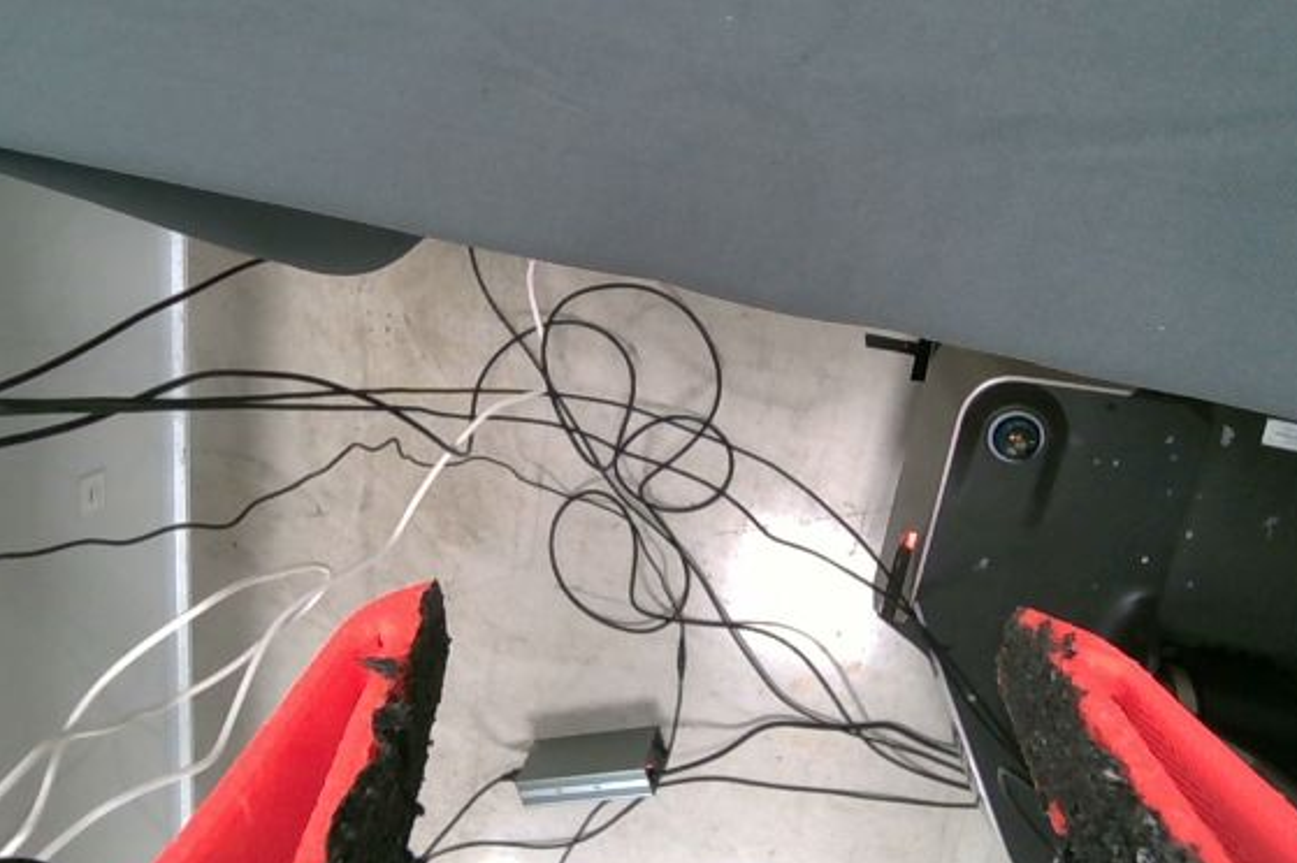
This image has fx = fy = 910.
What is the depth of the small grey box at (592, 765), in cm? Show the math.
Real size ≈ 22.9 cm
Opposite edges: (519, 773), (665, 759)
Size in pixels = √((665 - 519)² + (773 - 759)²) = 147 px
Distance from the camera = focal length × real size / size in pixels = 910 × 22.9 / 147 = 141.8 cm
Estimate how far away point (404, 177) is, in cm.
25.6
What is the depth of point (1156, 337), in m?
0.23
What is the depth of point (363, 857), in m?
0.07
